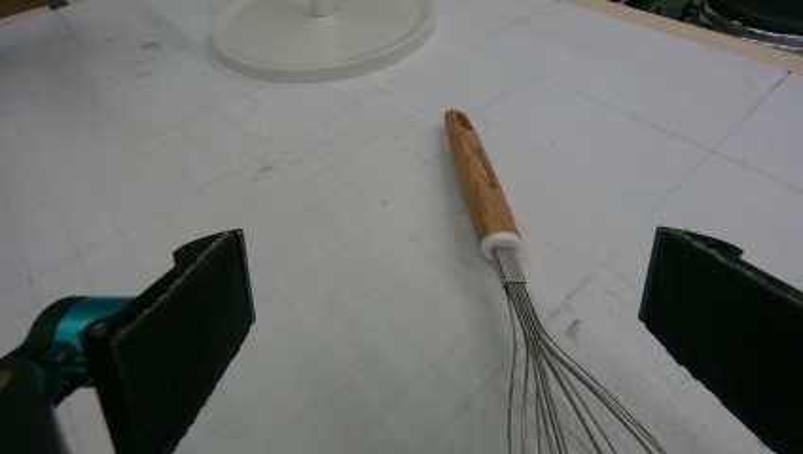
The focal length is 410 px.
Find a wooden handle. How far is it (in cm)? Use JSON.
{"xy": [491, 216], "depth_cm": 19.6}
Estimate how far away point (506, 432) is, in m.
0.152
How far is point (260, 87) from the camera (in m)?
0.326
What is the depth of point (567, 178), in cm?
24.4
